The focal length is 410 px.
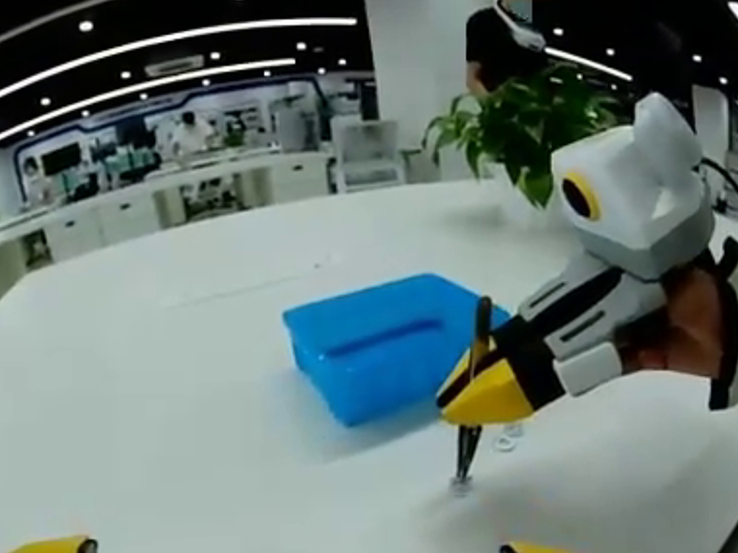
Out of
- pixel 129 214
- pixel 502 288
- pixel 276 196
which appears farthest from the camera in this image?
pixel 276 196

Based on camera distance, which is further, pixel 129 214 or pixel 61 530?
pixel 129 214

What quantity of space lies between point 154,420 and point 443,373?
0.805 ft

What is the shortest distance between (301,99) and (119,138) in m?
2.471

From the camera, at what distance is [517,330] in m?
0.216

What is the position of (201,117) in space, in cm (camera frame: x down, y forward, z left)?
(-220.4, 485.8, 211.1)

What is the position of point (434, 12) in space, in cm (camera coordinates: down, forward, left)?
(-207.6, 271.2, -58.3)

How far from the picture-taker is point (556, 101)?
630mm

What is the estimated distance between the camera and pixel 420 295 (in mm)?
422

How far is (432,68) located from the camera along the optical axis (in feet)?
9.712

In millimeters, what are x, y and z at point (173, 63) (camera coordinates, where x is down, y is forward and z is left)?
(-2970, 4493, 2396)

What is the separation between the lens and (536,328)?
21.2 centimetres

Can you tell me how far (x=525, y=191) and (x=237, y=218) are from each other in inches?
26.66

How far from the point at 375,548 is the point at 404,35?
11.912ft

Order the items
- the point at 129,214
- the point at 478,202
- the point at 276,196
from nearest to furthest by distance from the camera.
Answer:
the point at 478,202
the point at 129,214
the point at 276,196

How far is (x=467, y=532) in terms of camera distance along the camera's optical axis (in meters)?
0.198

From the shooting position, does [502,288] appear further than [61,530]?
Yes

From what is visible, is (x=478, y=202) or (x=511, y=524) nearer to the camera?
(x=511, y=524)

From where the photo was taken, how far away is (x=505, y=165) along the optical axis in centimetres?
71.3

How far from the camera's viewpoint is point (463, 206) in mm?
957

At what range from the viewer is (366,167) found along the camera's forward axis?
2820 mm

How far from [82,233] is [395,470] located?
106.50 inches

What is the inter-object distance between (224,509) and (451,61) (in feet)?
10.560
